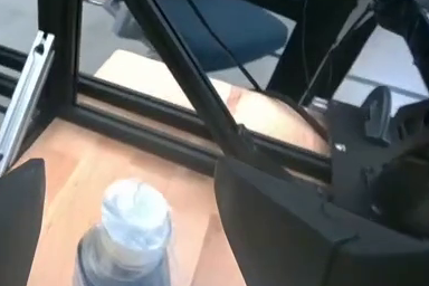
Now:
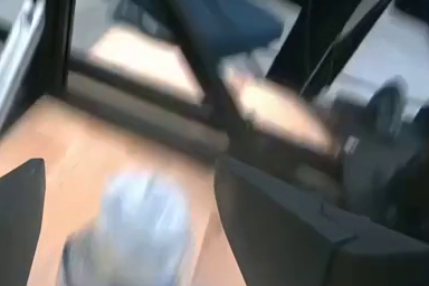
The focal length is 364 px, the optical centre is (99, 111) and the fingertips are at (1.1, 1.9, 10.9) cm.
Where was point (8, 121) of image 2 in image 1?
[26, 141]
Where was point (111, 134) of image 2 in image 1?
[118, 151]
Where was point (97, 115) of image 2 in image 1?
[105, 134]
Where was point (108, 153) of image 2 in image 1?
[116, 168]
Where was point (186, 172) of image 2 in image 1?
[187, 184]
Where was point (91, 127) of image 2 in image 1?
[99, 145]
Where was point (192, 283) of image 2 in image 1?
[193, 280]
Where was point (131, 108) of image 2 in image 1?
[135, 126]
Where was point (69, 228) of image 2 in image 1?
[81, 235]
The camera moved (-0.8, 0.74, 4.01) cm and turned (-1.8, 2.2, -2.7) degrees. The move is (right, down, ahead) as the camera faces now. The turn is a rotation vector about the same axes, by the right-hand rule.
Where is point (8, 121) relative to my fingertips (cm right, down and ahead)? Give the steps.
Same point in image 1: (26, 141)
Lens distortion: small
With the camera's turn undone = (26, 141) rotated by (1.8, -2.2, 2.7) degrees = (10, 126)
Parallax in y = 126 - 121 = 5 px, too small to triangulate
Depth by eye ≈ 35.1 cm
Right of the camera = (x - centre x) * depth / focal length = (8 - 99) * 35.1 / 364 = -8.8 cm
Down from the camera = (y - centre y) * depth / focal length = (121 - 111) * 35.1 / 364 = 1.0 cm
Offset = (right, down, depth) - fingertips = (-8.8, 1.0, 35.1) - (1.1, 1.9, 10.9) = (-9.9, -0.9, 24.2) cm
Between the fingers? no
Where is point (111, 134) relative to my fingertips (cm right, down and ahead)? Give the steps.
Same point in image 1: (118, 151)
Lens distortion: small
With the camera's turn undone = (118, 151) rotated by (1.8, -2.2, 2.7) degrees = (102, 140)
Parallax in x = 102 - 111 = -9 px, too small to triangulate
Depth by eye ≈ 35.8 cm
Right of the camera = (x - centre x) * depth / focal length = (111 - 99) * 35.8 / 364 = 1.2 cm
Down from the camera = (y - centre y) * depth / focal length = (134 - 111) * 35.8 / 364 = 2.3 cm
Offset = (right, down, depth) - fingertips = (1.2, 2.3, 35.8) - (1.1, 1.9, 10.9) = (0.1, 0.4, 24.9) cm
Between the fingers? no
